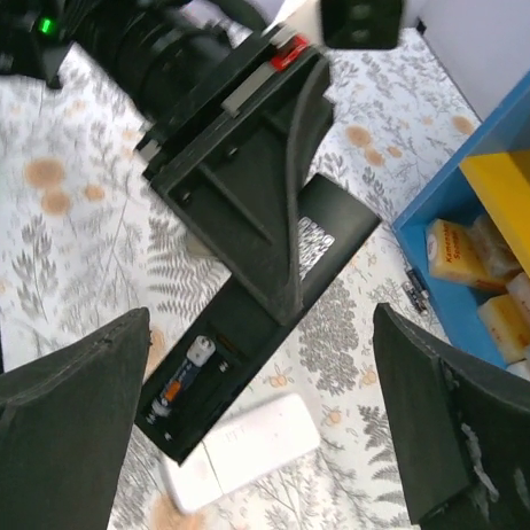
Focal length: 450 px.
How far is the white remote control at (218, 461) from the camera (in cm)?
37.6
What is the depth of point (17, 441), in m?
0.071
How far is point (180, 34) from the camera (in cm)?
21.9
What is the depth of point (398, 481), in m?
0.411
